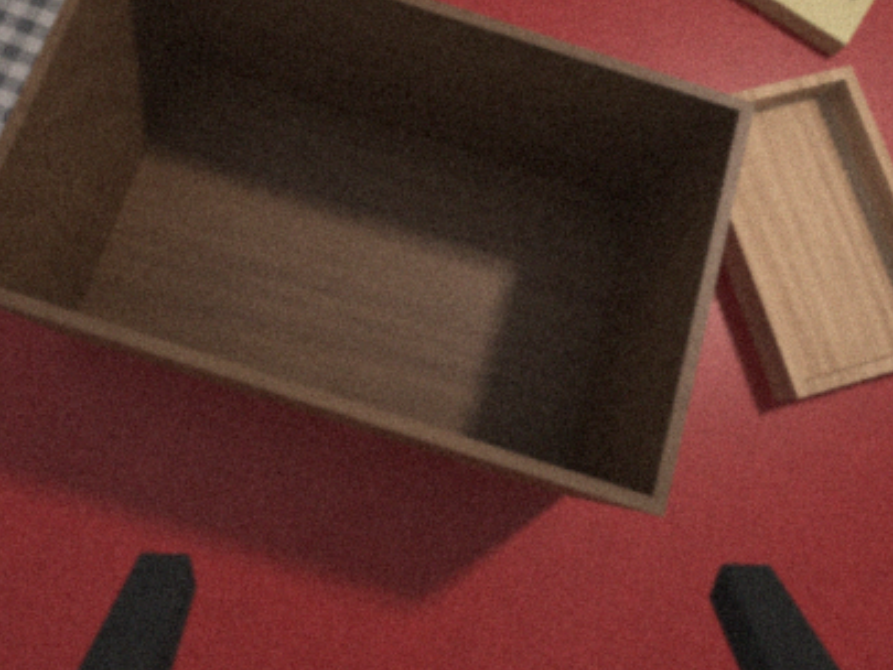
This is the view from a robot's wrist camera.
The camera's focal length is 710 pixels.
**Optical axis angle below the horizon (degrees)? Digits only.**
78

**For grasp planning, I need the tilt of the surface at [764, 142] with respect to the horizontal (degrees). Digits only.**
0

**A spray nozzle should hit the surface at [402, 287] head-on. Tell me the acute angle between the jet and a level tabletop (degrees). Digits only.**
90

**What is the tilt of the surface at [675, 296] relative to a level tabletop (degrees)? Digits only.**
90

